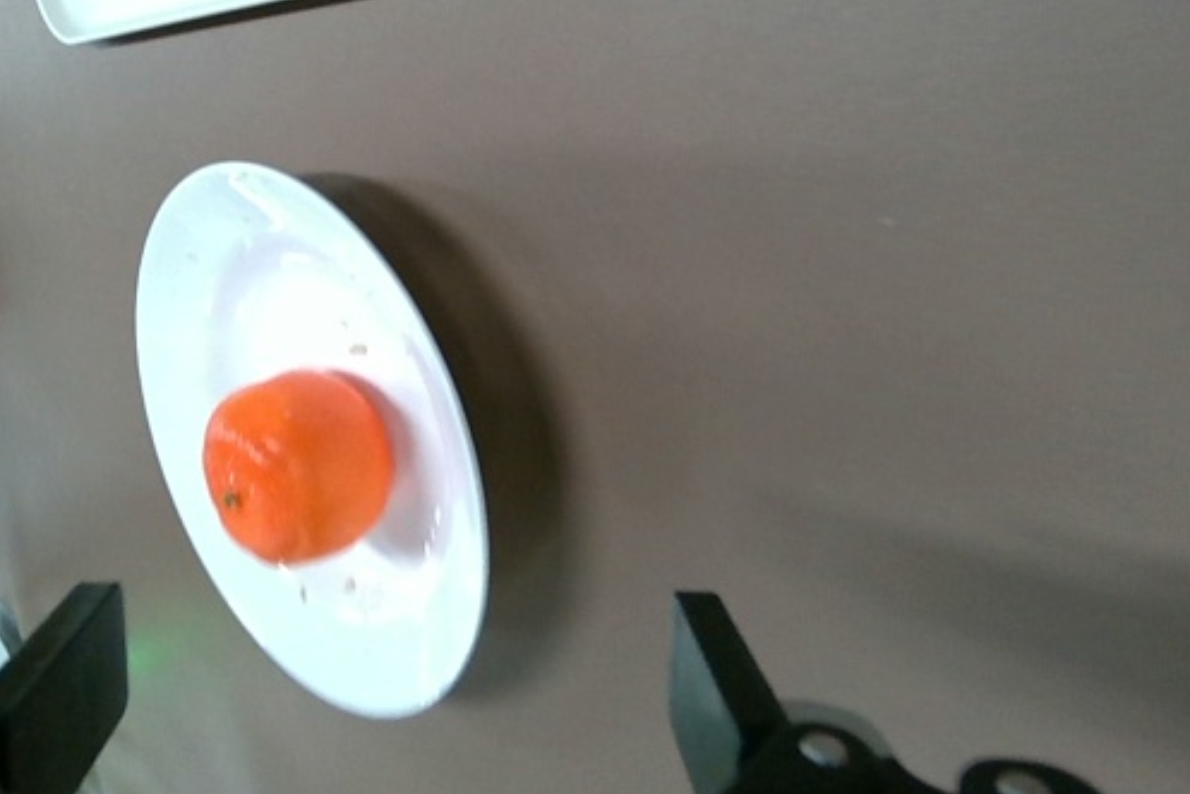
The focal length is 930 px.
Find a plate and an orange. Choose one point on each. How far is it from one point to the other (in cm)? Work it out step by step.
Plate: pixel (260, 286), depth ≈ 39.6 cm
Orange: pixel (298, 447), depth ≈ 33.2 cm
Difference across the image ≈ 6.3 cm
Depth difference = 39.6 - 33.2 = 6.4 cm
Total distance = sqrt(difference across the image^2 + depth difference^2) = sqrt(6.3^2 + 6.4^2) = 9.0 cm
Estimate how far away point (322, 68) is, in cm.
35.2
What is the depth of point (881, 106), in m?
0.215
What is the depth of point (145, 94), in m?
0.451
